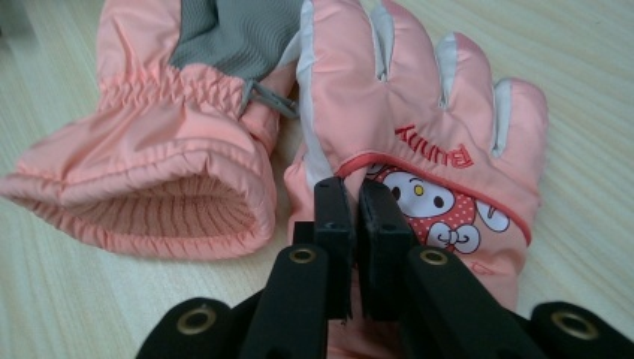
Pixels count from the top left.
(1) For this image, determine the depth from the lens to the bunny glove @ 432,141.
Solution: 4.3 inches.
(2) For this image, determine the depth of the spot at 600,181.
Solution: 5.7 inches.
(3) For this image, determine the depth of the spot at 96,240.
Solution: 5.3 inches.
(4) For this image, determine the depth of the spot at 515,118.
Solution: 4.7 inches.
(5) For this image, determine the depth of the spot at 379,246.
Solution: 2.9 inches.
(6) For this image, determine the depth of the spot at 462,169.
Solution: 4.1 inches.
